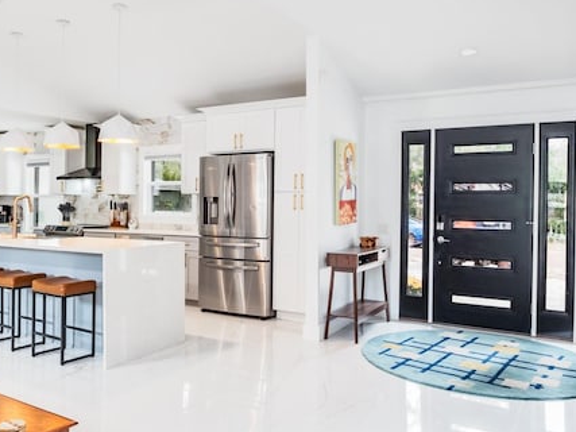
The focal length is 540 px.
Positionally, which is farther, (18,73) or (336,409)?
(18,73)

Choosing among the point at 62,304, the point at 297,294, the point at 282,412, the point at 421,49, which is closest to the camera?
the point at 282,412

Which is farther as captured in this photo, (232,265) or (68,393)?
(232,265)

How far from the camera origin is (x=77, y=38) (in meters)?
5.54

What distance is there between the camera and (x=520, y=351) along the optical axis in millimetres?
4834

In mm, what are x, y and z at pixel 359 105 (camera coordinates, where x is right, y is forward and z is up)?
(788, 6097, 1232)

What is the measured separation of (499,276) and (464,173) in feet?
3.56

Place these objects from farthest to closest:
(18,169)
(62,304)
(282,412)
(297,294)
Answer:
(18,169)
(297,294)
(62,304)
(282,412)

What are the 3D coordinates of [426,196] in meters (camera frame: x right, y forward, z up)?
(1.48, 5.94, 0.21)

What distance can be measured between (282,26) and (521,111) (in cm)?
249

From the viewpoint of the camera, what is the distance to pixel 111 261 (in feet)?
13.1

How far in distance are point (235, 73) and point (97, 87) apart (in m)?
1.98

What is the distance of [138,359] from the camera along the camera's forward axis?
4211mm

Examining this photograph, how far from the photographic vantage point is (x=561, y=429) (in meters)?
3.22

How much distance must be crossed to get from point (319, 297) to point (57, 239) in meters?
2.51

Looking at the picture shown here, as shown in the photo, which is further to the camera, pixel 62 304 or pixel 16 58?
pixel 16 58

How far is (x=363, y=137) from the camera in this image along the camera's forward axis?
622cm

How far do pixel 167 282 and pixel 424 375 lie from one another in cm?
216

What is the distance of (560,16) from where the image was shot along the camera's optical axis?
420 centimetres

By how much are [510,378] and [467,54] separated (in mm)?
2721

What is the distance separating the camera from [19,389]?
11.4ft

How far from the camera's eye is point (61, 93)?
22.9ft

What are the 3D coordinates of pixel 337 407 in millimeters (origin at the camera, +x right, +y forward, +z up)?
(303, 3419, -1186)
